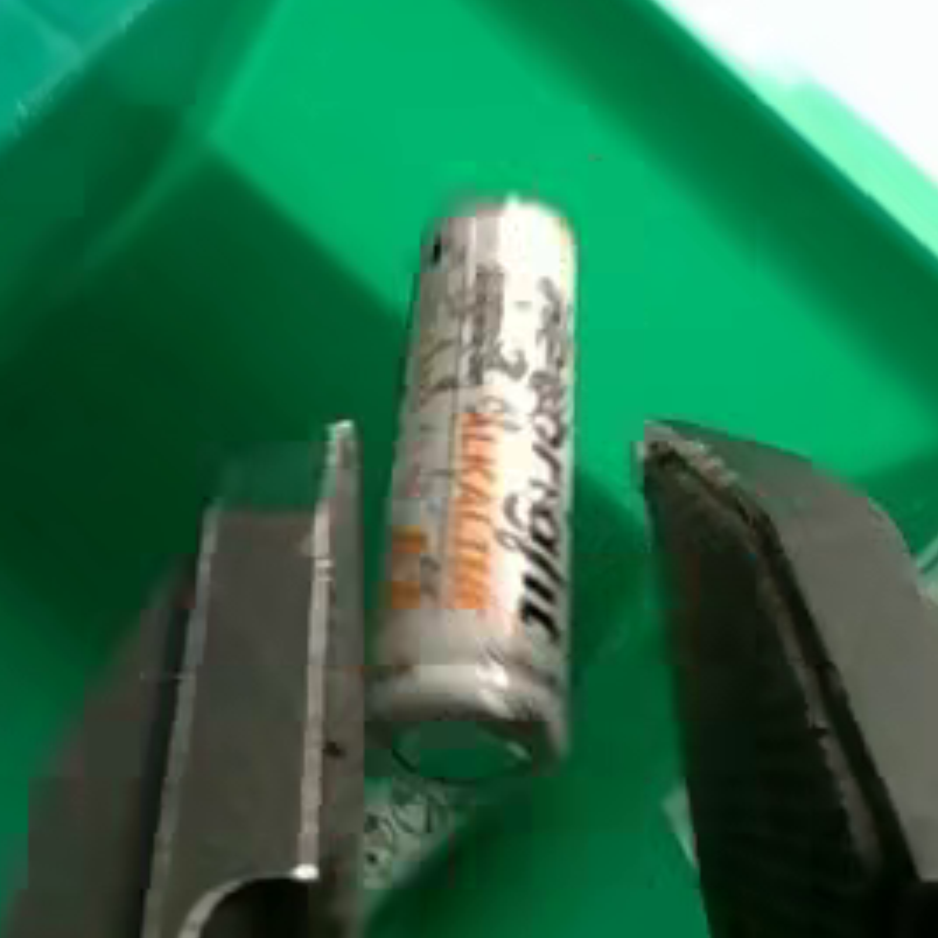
What gripper opening do I need for the silvery battery at pixel (474, 628) in cm?
Answer:
1.5 cm
